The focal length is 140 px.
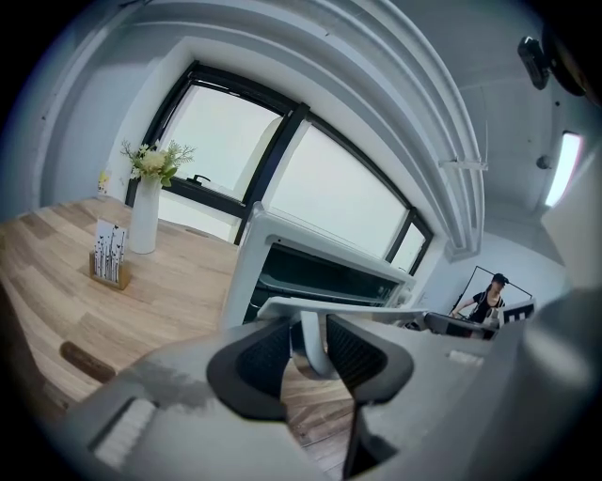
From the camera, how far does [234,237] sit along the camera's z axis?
3.106ft

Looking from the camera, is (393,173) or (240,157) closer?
(240,157)

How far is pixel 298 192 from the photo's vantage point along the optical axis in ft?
3.527

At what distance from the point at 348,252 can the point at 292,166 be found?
1.006 metres

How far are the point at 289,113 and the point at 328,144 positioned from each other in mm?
395

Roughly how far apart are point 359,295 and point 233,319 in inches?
9.43

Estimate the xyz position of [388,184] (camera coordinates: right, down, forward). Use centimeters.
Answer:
(88.3, -60.5, 128.9)

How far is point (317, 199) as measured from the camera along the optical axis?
1.144 metres

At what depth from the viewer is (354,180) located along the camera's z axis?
1198 millimetres

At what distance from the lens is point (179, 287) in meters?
0.284

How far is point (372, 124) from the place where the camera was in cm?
75.7

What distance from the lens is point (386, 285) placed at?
0.316 m

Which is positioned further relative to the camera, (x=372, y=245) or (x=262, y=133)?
(x=372, y=245)

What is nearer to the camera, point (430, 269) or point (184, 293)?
point (184, 293)

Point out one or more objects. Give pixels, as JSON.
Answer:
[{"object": "white handle post", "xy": [317, 349]}]

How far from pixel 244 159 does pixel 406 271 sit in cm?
258.4

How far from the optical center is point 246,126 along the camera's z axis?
2.594 ft

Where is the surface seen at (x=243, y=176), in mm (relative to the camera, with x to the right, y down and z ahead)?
(-437, -477, 916)
